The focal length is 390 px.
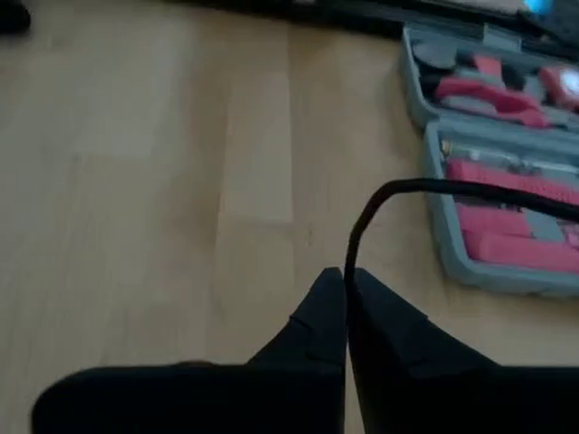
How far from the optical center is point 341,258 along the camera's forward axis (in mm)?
224

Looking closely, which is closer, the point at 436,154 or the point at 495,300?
the point at 495,300

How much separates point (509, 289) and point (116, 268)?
0.213 metres

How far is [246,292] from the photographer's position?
203mm

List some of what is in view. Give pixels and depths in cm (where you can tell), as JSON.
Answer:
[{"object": "open tool case", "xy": [522, 261], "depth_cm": 21.2}, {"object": "single cord strand", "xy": [486, 191]}]

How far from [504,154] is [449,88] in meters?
0.076

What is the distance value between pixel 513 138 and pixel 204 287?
0.785 feet

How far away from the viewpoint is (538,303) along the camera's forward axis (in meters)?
0.227

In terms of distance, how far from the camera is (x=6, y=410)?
15.7cm

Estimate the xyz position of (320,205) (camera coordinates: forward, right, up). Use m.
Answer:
(0.244, 0.019, 0.007)

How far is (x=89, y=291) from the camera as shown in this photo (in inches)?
7.49

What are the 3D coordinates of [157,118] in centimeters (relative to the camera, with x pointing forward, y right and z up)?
(26.5, -8.8, 6.5)

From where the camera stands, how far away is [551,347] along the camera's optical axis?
211 millimetres

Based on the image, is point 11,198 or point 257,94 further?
point 257,94

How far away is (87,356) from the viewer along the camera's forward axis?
17.3 centimetres

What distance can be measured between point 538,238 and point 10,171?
0.305 meters

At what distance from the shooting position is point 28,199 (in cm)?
21.4

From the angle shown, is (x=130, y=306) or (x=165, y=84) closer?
(x=130, y=306)
